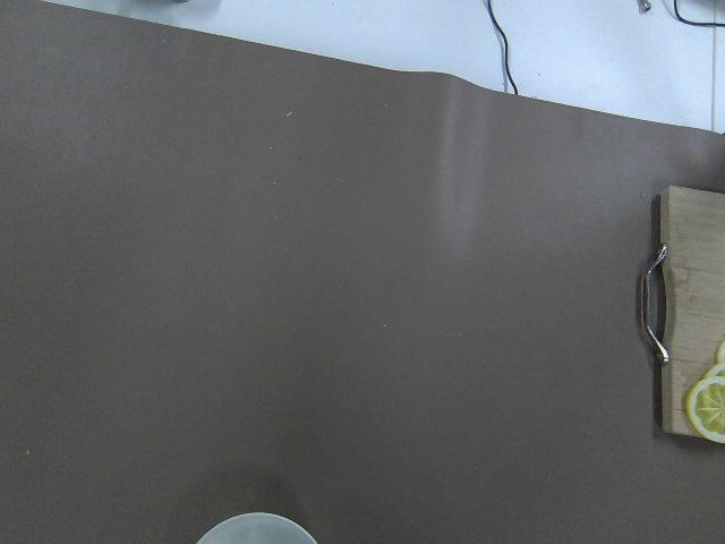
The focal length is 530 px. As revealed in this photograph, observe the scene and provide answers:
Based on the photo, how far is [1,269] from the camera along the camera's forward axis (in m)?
0.502

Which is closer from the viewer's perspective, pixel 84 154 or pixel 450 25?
pixel 84 154

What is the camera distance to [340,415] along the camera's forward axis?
18.79 inches

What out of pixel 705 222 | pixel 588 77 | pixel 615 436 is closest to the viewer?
pixel 615 436

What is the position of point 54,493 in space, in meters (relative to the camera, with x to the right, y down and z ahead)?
(-0.266, 0.188, 0.452)

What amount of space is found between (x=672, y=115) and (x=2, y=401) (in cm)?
82.8

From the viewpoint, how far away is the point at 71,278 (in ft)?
1.648

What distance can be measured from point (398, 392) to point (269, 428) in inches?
4.75

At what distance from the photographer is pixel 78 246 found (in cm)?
51.1

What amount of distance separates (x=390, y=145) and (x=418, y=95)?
0.068 m

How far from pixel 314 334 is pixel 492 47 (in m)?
0.478

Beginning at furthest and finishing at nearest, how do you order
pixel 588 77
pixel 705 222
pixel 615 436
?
1. pixel 588 77
2. pixel 705 222
3. pixel 615 436

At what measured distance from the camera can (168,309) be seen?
0.497 m

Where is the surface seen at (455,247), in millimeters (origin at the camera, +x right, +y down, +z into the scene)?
(92, -27, 523)

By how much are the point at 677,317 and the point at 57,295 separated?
585mm

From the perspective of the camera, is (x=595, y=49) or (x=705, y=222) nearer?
(x=705, y=222)

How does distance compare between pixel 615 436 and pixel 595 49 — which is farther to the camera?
pixel 595 49

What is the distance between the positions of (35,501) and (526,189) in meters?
0.538

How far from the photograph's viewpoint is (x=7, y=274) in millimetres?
501

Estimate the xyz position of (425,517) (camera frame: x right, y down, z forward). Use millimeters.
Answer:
(54, 210, 457)

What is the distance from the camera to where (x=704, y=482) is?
47.2 cm

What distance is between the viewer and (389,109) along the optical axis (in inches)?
22.13

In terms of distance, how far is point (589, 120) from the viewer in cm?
56.6
